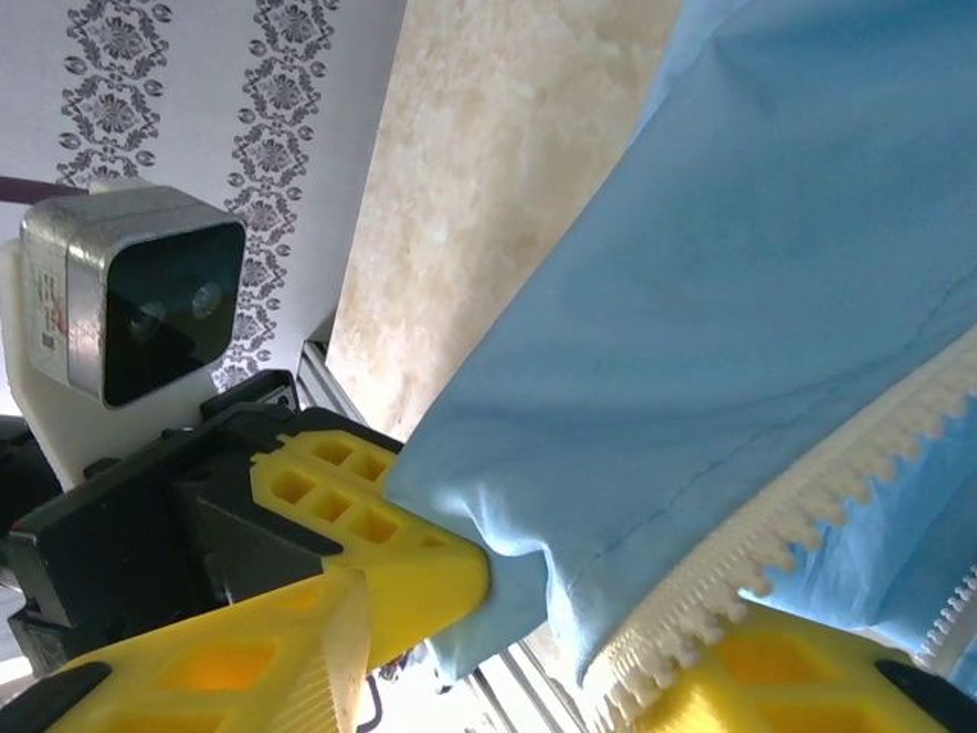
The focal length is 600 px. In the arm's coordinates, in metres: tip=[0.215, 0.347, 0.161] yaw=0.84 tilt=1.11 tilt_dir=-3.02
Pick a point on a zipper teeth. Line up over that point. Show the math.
Zipper teeth: pixel (948, 632)
Going straight down, the gripper lands at: (896, 543)
Error right in the picture ~ 0.006 m
Error up in the picture ~ -0.024 m
Picture right, in the arm's axes = (cos(yaw), sin(yaw)) = (cos(0.84), sin(0.84)) = (0.667, 0.745)
Picture up, in the arm's axes = (-sin(yaw), cos(yaw)) = (-0.745, 0.667)
Move = error right * picture right + error up * picture up = 0.006 * (0.667, 0.745) + (-0.024) * (-0.745, 0.667) = (0.022, -0.012) m
New position = tip + move = (0.215, 0.347) + (0.022, -0.012) = (0.237, 0.335) m
Length of the move = sqrt(0.022**2 + (-0.012)**2) = 0.025 m
Lined up before moving (within 0.02 m)? 0.025 >= 0.02, so no
